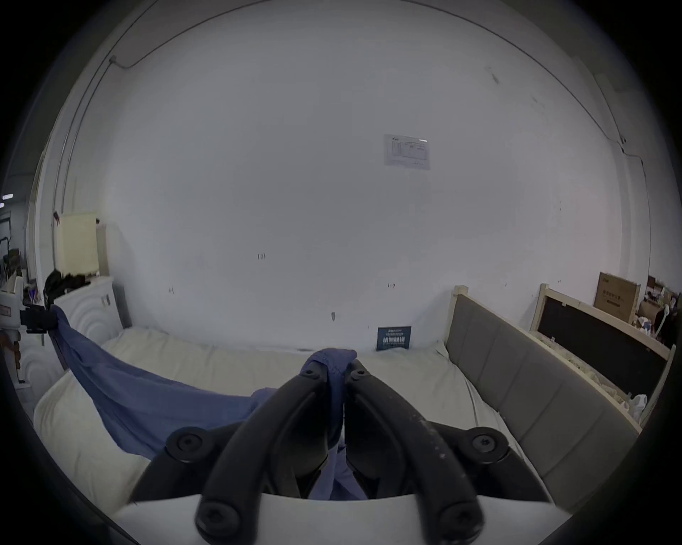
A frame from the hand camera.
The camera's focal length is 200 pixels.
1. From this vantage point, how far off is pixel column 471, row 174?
82.0 cm
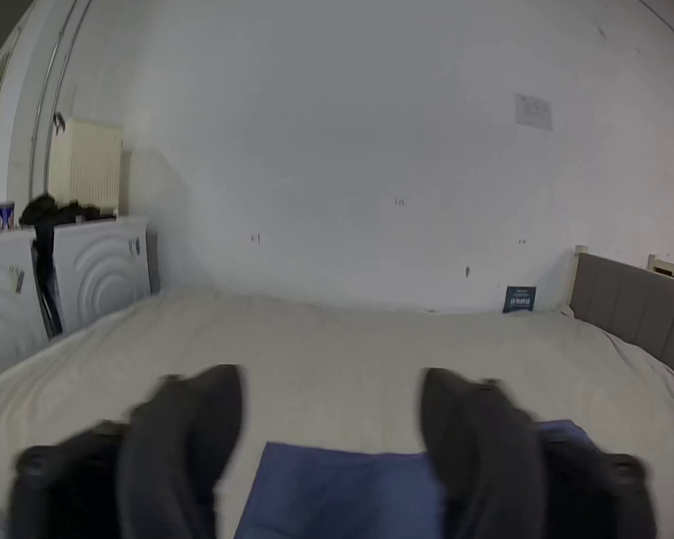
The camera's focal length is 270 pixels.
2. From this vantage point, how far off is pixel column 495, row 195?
106.1 cm
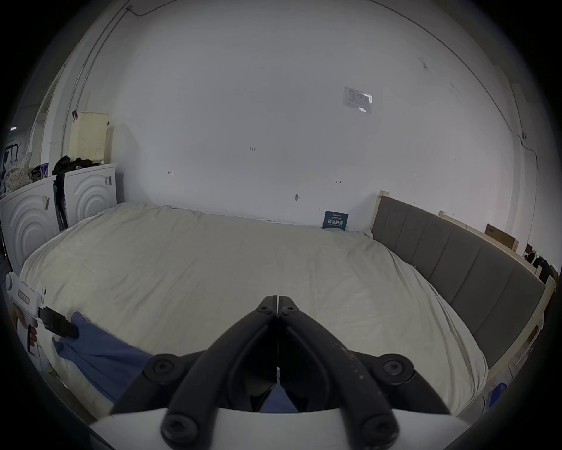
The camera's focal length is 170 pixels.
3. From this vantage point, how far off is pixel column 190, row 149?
100.9 cm
